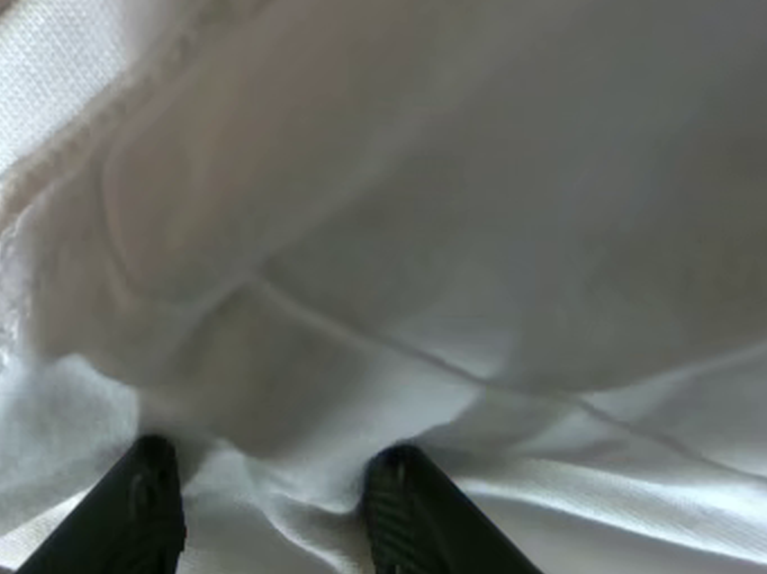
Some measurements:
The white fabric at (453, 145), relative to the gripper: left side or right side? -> right
